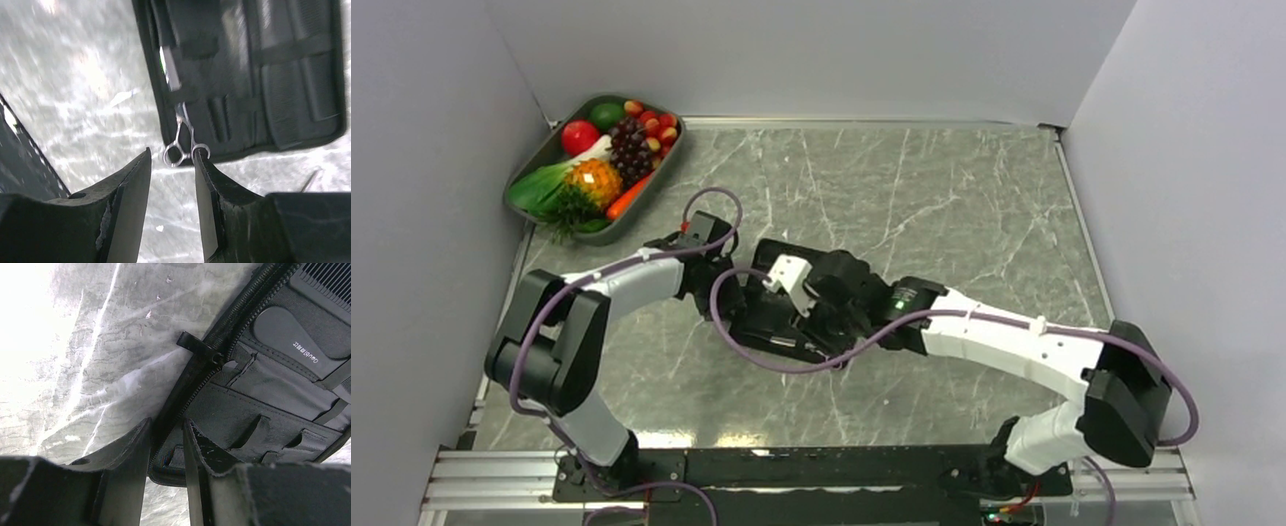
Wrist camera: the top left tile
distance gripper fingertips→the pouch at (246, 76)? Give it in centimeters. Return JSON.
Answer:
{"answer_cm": 15.6}
